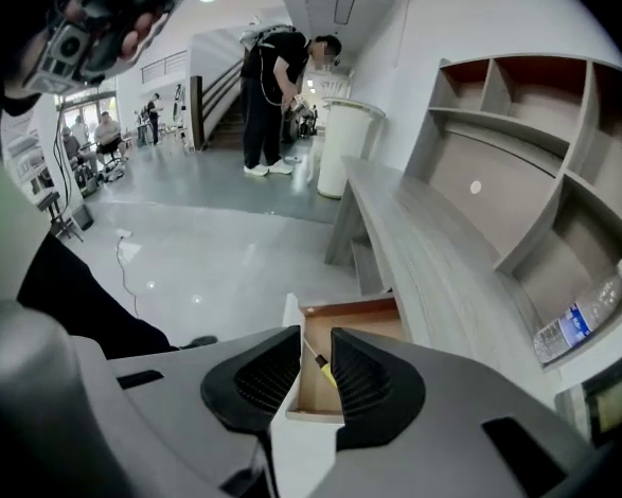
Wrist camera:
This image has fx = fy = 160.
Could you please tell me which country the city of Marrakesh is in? Morocco
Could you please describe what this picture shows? A gripper with two black fingers is in front of a grey desk with shelves and an open drawer holding a yellow and black tool, while people stand and sit in a bright room behind.
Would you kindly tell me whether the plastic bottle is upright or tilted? The plastic bottle is tilted over.
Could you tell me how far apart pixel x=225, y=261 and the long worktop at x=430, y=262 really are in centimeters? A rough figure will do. 107 cm
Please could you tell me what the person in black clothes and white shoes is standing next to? That person is standing next to a white, round, barrel-like object.
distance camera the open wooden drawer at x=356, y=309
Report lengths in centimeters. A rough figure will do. 28 cm
